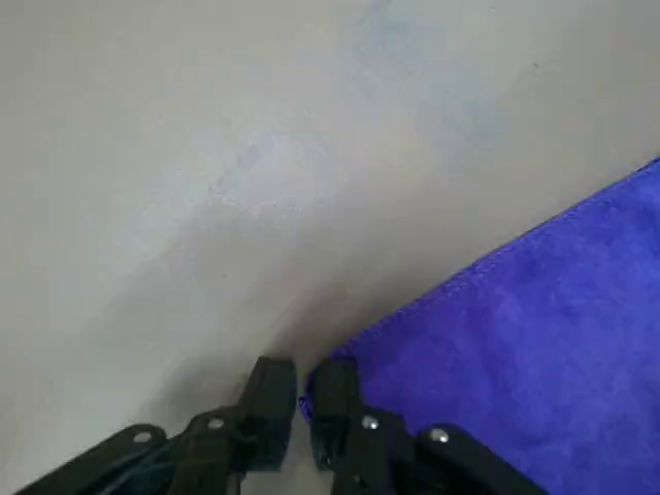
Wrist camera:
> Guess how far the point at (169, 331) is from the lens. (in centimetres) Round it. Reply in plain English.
The distance from the camera to the point at (169, 331) is 17 cm.
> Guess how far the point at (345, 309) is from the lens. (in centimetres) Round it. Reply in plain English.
The distance from the camera to the point at (345, 309) is 18 cm.
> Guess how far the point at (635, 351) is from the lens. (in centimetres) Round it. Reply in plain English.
The distance from the camera to the point at (635, 351) is 19 cm.
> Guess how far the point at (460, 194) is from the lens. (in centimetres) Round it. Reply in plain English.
The distance from the camera to the point at (460, 194) is 19 cm.
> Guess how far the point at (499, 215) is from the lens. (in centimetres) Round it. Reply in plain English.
The distance from the camera to the point at (499, 215) is 19 cm.
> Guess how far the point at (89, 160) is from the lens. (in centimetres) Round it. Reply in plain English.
The distance from the camera to the point at (89, 160) is 16 cm.
